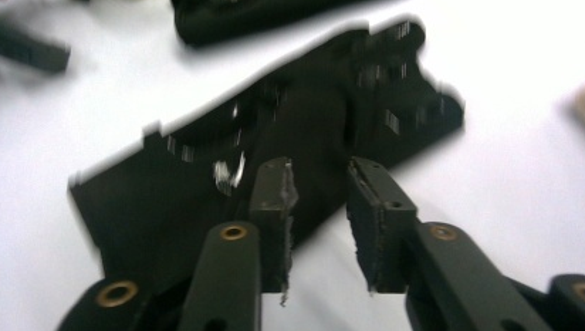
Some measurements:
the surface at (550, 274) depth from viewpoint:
0.119 metres
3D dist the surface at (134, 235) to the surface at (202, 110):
0.082 metres
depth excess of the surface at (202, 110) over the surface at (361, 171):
0.088 metres
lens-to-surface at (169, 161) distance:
0.161 metres
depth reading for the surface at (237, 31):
0.214 metres
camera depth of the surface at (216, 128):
0.171 metres
